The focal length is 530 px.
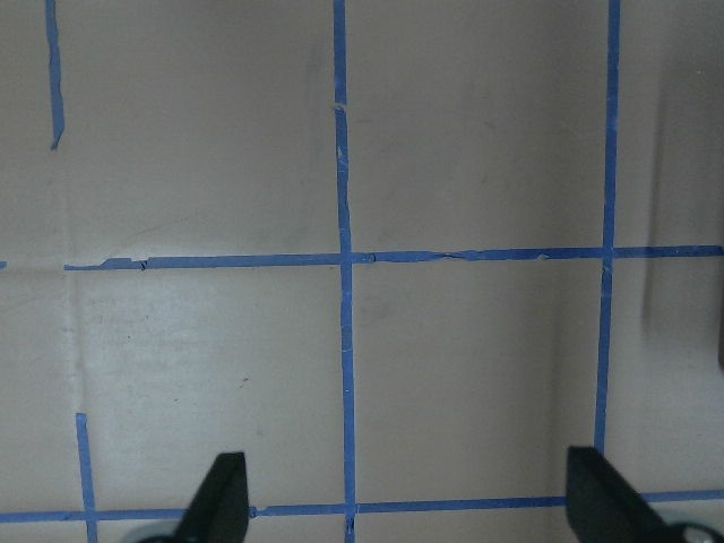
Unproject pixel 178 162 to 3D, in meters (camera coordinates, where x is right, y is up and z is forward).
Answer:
(-0.162, 0.095, 0.457)

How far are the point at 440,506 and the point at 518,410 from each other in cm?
11.9

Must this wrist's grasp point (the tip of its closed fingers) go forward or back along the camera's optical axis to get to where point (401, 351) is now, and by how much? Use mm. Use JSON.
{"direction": "forward", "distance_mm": 322}

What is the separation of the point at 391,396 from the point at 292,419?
0.311 feet

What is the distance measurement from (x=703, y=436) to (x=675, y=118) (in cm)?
29.9

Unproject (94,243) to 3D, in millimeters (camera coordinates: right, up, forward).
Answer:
(-238, 25, 464)

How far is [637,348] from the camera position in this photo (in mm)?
487

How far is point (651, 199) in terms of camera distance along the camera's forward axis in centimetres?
47.0

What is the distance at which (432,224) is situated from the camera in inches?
18.44

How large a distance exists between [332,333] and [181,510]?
224 mm

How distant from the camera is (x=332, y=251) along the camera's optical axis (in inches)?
18.48

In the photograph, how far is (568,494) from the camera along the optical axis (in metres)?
0.145

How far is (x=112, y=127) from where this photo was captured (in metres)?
0.452

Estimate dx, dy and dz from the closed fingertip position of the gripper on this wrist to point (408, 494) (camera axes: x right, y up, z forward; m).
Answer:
(0.031, -0.155, 0.340)

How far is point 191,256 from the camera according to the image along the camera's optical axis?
46.7 centimetres

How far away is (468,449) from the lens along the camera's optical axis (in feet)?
1.627

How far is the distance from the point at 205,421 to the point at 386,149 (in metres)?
0.297

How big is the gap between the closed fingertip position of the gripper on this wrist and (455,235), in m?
0.330

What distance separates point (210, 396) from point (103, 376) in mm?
99

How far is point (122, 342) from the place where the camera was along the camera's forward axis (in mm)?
476

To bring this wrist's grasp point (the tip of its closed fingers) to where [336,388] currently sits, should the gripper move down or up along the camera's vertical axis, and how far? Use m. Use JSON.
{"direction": "down", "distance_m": 0.050}

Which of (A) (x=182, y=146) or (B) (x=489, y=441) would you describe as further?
(B) (x=489, y=441)

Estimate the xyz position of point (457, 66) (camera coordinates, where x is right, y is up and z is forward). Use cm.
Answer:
(8.0, 17.6, 45.2)

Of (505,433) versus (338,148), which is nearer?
(338,148)
